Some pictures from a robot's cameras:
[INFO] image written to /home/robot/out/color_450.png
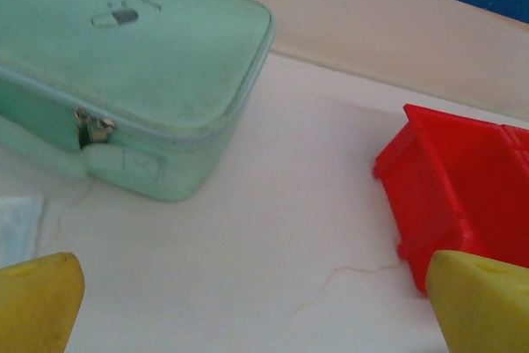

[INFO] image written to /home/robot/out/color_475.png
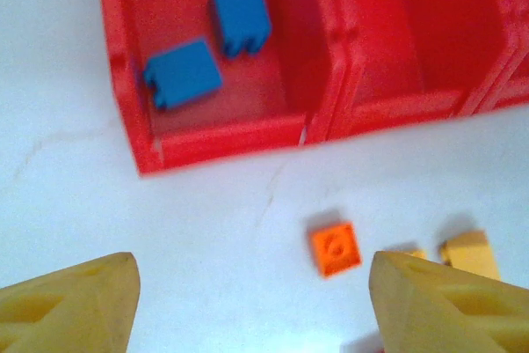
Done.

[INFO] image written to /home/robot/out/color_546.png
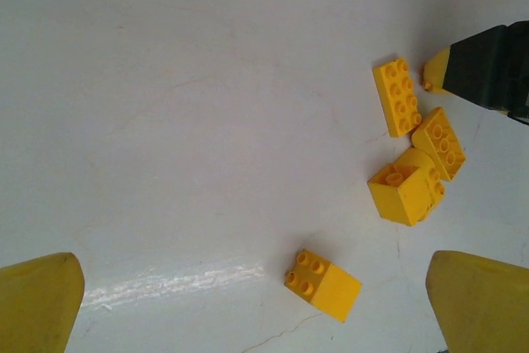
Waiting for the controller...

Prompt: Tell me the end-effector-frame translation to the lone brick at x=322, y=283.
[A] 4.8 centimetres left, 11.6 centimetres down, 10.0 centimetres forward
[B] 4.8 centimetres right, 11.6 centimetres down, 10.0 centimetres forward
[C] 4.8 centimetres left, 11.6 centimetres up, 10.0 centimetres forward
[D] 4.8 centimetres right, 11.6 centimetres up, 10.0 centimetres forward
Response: B

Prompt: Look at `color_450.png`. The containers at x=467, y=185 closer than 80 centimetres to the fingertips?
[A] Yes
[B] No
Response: A

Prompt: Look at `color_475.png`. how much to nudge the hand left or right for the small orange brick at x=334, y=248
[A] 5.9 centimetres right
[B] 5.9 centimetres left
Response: A

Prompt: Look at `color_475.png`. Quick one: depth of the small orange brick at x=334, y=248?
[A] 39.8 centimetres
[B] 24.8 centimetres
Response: B

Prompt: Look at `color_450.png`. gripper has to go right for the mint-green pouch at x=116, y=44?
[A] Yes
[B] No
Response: B

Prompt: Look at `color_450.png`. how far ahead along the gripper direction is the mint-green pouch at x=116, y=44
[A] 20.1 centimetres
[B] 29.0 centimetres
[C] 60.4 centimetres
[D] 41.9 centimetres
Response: A

